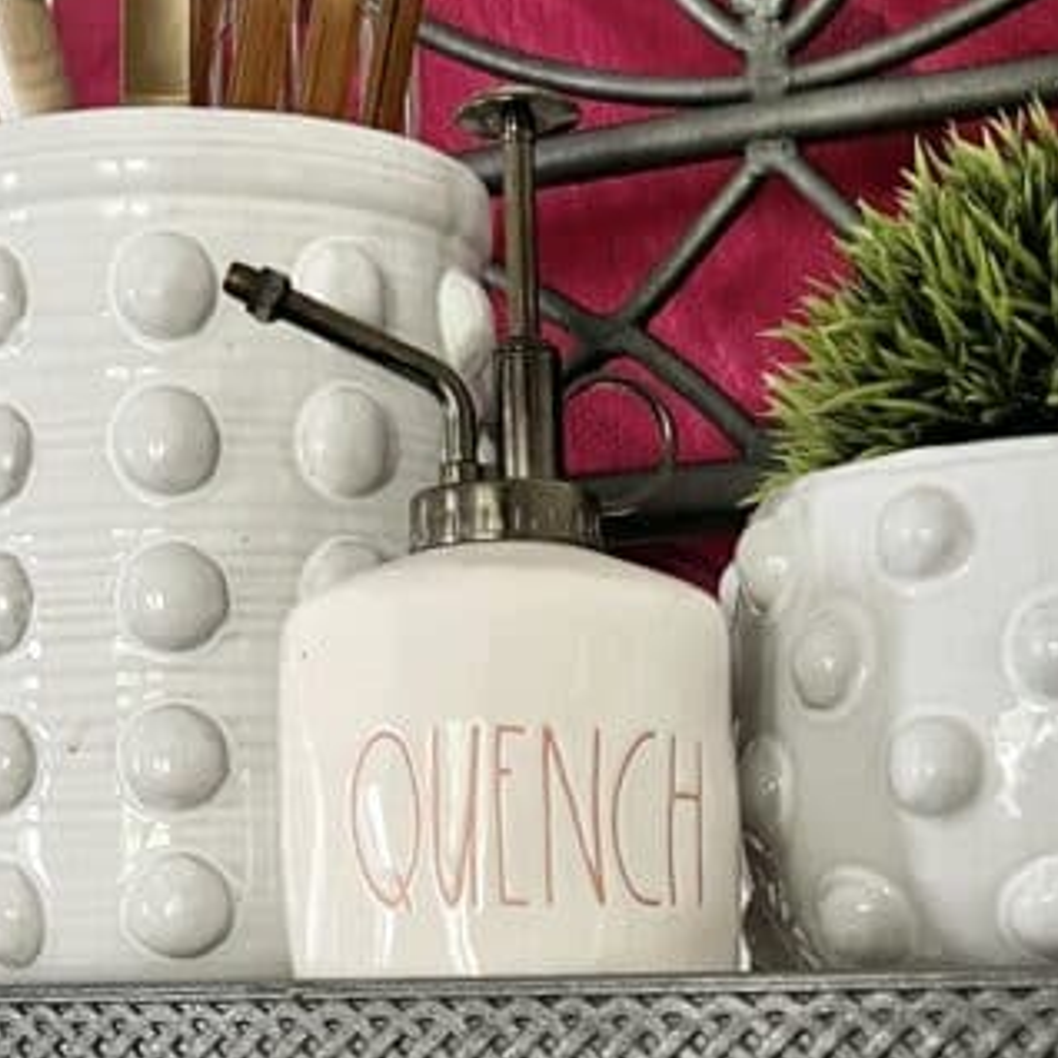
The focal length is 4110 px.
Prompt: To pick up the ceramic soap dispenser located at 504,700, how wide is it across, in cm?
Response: 8.0 centimeters

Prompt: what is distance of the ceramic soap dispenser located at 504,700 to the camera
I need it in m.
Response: 0.734 meters

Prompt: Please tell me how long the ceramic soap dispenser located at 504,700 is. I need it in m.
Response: 0.155 meters

